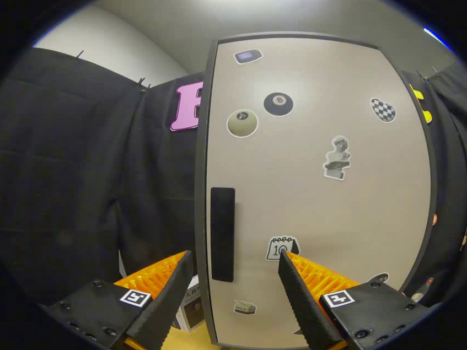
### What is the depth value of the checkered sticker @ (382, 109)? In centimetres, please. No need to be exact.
19

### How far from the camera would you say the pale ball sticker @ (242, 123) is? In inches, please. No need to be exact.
9

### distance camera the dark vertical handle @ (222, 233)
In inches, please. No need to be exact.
9

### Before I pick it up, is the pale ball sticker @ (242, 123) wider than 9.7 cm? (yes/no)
No

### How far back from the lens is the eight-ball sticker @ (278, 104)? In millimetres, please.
230

